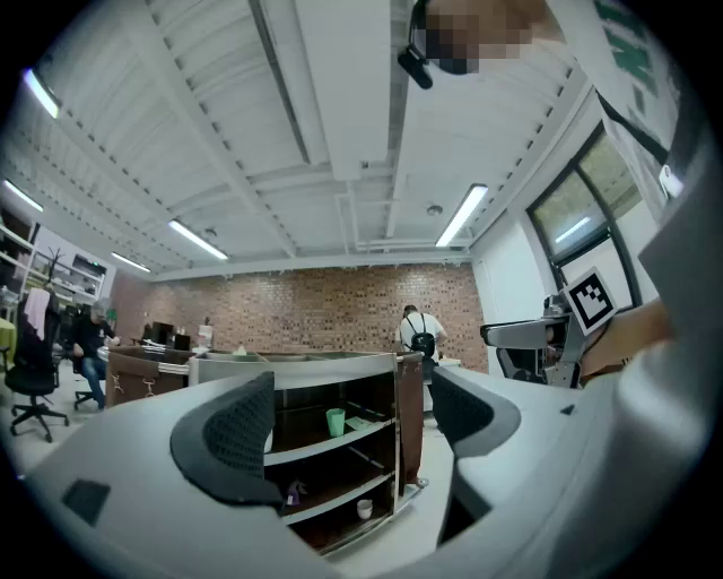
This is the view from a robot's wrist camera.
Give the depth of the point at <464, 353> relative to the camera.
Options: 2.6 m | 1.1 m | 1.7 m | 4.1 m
2.6 m
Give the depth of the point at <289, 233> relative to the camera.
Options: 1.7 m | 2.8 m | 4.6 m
2.8 m
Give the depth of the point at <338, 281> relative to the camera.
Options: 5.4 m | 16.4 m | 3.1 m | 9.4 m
3.1 m
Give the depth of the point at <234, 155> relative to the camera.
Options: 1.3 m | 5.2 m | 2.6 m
1.3 m
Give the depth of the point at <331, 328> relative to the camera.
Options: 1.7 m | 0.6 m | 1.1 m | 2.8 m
2.8 m
